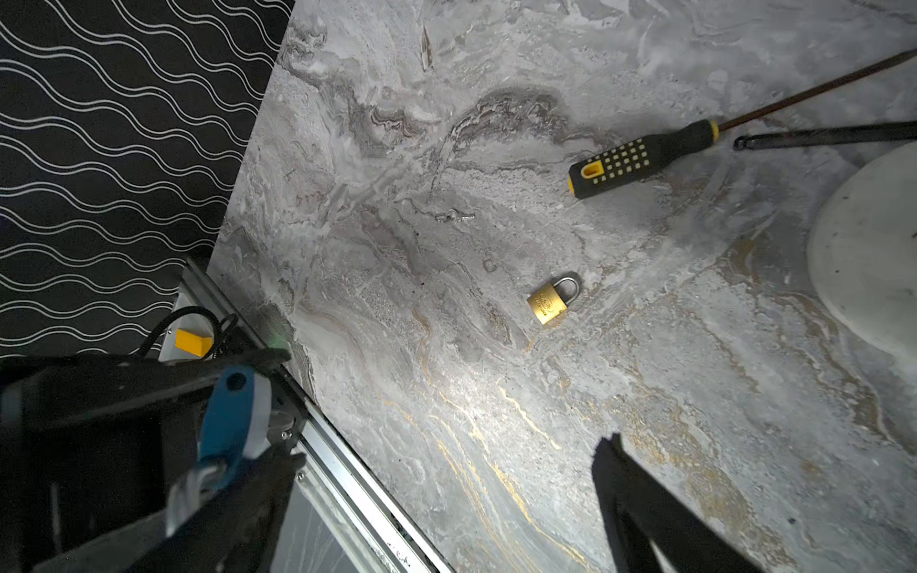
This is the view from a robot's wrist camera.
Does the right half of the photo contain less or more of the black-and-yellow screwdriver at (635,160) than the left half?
More
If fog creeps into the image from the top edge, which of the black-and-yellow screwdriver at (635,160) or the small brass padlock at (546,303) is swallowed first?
The black-and-yellow screwdriver
